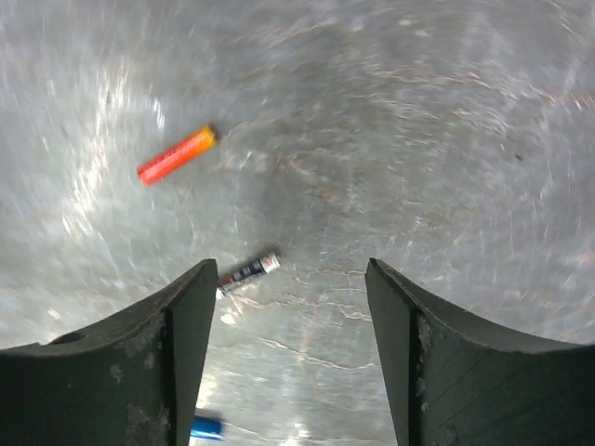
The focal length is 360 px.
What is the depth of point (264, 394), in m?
0.246
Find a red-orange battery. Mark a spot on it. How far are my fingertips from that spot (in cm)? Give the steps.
Where the fingertips would meet: pixel (290, 268), depth ≈ 14.9 cm
Red-orange battery: pixel (203, 139), depth ≈ 18.0 cm
Ahead = object depth - fingertip depth = 18.0 - 14.9 = 3.1 cm
Right of the fingertips ≈ -4.4 cm
Down from the fingertips ≈ -6.0 cm
Distance = √(ahead² + right² + down²) = √(3.1² + (-4.4)² + (-6.0)²) = 8.1 cm
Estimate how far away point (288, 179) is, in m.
0.202
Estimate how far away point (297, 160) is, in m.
0.200
